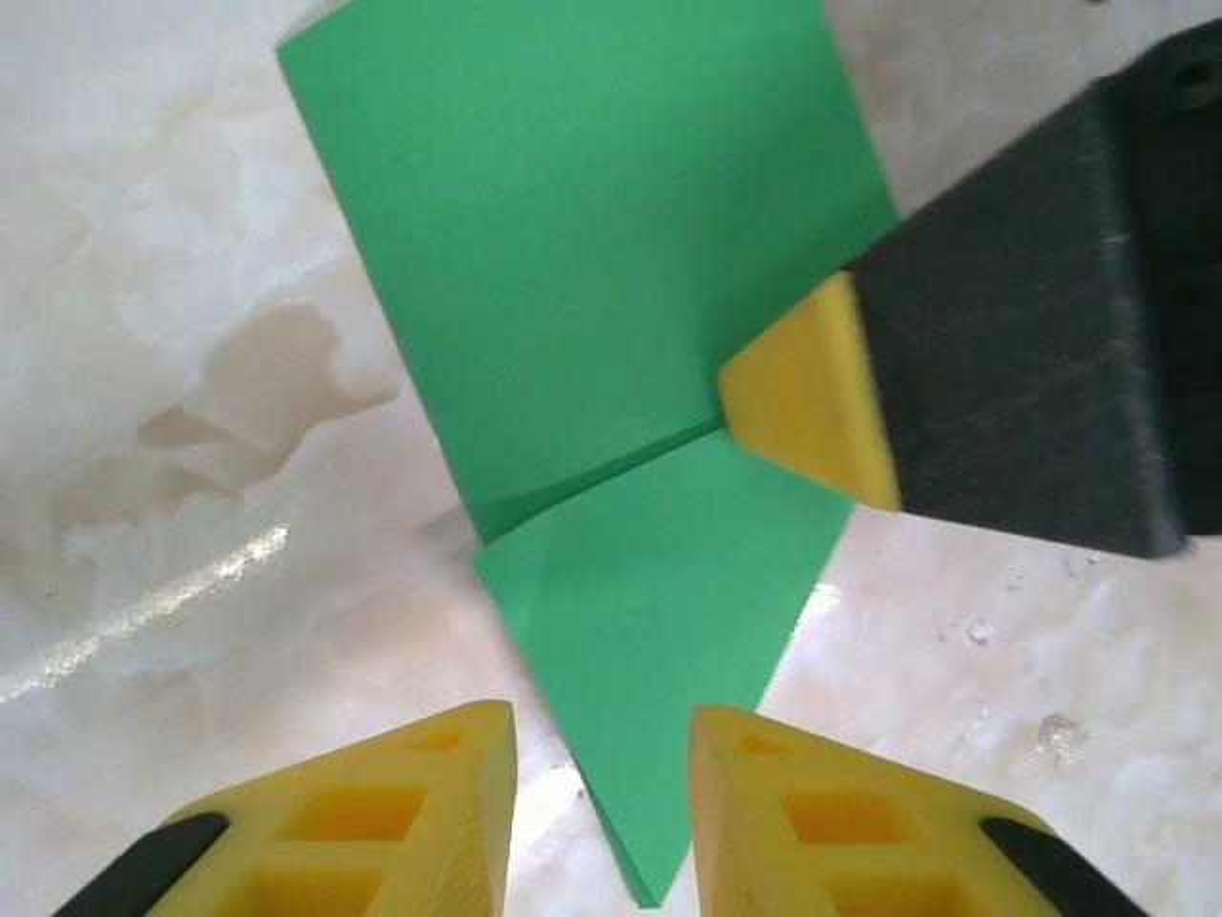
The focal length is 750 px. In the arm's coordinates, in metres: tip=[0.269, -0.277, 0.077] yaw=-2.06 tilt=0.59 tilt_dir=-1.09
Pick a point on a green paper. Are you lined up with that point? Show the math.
Green paper: pixel (652, 597)
Spot straight below the gripper: (492, 635)
Gap right in the image ≈ 0.033 m
Gap up in the image ≈ 0.008 m
Image right, in the arm's axes = (cos(yaw), sin(yaw)) = (cos(-2.06), sin(-2.06)) = (-0.470, -0.883)
Image up, in the arm's axes = (-sin(yaw), cos(yaw)) = (0.883, -0.470)
Move = gap right × image right + gap up × image up = 0.033 × (-0.470, -0.883) + 0.008 × (0.883, -0.470) = (-0.008, -0.033) m
New position = tip + move = (0.269, -0.277) + (-0.008, -0.033) = (0.261, -0.310) m
Length of the move = √((-0.008)² + (-0.033)²) = 0.034 m
Lined up (within 0.02 m)? 0.034 ≥ 0.02, so no
